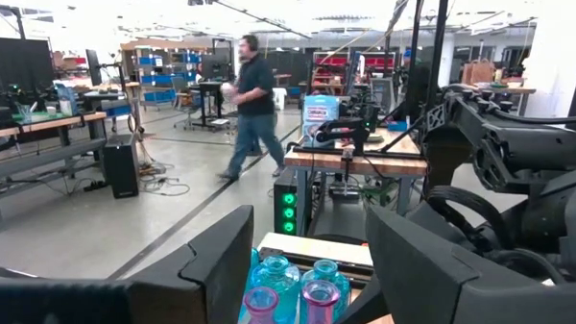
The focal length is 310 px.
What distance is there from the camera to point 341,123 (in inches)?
69.91

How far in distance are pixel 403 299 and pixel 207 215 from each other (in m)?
2.959

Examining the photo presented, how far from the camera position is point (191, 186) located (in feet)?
11.734

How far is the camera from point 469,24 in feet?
17.823

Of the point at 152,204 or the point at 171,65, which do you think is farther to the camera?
the point at 171,65

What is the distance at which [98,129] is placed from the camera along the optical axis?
11.158 ft

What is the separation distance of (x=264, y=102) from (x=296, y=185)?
52.52 inches

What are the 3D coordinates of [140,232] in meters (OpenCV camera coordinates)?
(-1.238, 0.589, 2.587)

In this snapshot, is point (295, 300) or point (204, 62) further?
point (204, 62)

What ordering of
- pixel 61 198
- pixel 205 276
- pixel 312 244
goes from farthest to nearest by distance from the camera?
pixel 61 198 → pixel 312 244 → pixel 205 276

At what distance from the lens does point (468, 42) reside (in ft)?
18.577

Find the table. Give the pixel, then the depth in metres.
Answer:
(384, 166), 1.664 metres

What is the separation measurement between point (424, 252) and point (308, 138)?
1.878 metres

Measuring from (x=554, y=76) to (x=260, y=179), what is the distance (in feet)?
15.787

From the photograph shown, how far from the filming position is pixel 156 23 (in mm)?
5699

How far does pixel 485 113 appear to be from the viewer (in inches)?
15.18

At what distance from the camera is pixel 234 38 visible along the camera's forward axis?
19.506 ft

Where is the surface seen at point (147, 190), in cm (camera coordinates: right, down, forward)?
(-156.0, 32.0, 342.6)
